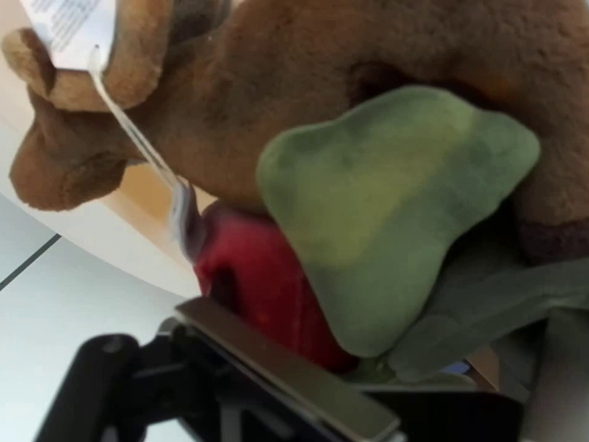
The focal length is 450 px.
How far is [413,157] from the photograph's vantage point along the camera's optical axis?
10.3 cm

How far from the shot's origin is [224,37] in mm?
121

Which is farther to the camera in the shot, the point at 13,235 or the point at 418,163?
the point at 13,235

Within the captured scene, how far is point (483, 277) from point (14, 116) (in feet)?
0.77

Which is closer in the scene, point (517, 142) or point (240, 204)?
point (517, 142)

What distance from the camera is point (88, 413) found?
0.08m

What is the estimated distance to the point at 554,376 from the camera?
0.09 m

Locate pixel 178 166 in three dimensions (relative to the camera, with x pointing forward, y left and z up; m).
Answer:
(0.134, 0.035, 0.016)

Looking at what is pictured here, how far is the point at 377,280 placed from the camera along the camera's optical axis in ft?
0.37

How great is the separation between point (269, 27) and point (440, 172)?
5.5cm

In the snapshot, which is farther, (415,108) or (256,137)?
(256,137)

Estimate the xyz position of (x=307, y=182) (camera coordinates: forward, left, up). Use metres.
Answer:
(0.106, -0.003, 0.009)

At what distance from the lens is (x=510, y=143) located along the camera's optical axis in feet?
0.33

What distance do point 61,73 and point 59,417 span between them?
94 mm

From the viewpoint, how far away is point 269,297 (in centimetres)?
12.5

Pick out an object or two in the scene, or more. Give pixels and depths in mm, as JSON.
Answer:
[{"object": "paper tag", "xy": [77, 27], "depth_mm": 117}, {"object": "brown plush animal", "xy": [430, 49], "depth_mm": 100}]

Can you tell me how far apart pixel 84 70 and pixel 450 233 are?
0.11m

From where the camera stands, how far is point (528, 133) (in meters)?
0.10
